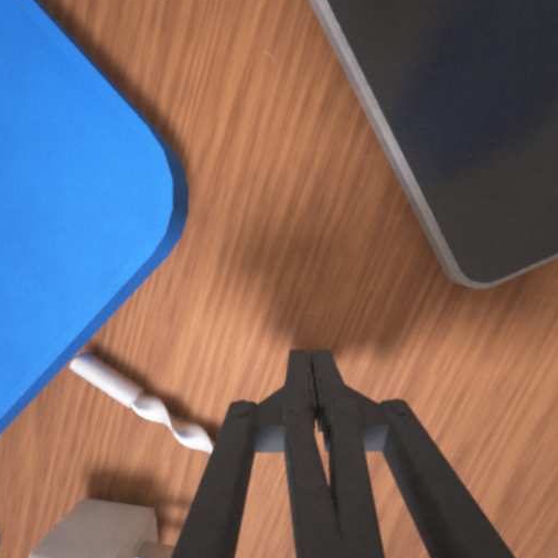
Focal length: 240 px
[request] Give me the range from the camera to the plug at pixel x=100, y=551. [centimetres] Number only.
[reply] 9.7
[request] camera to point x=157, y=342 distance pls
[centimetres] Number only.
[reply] 10.8
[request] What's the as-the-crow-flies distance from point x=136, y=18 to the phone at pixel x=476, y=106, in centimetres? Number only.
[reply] 12.7
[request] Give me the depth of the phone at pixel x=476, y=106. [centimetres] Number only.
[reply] 7.2
